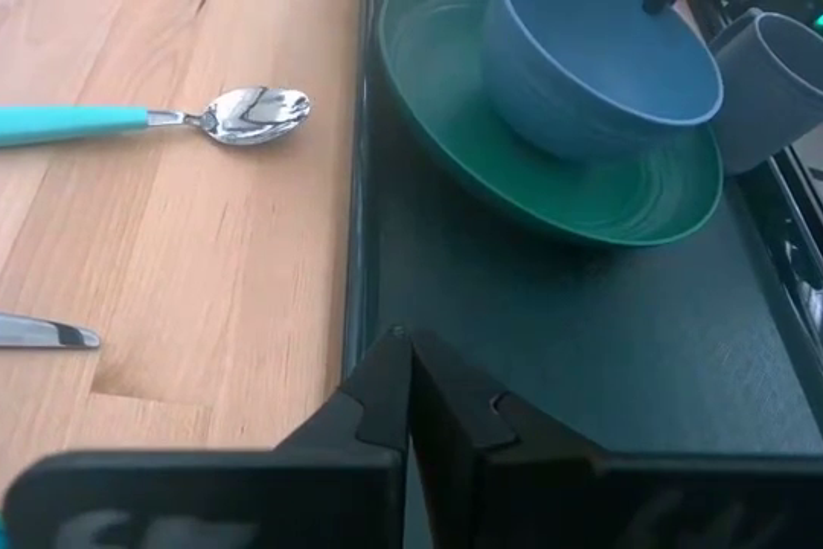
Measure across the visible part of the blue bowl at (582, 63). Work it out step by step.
True span ≈ 14.3 cm
Edges: (483, 80), (720, 80)
Apparent span = 720 - 483 = 237 px
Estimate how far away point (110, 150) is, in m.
0.242
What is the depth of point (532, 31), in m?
0.326
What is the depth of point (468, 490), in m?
0.064
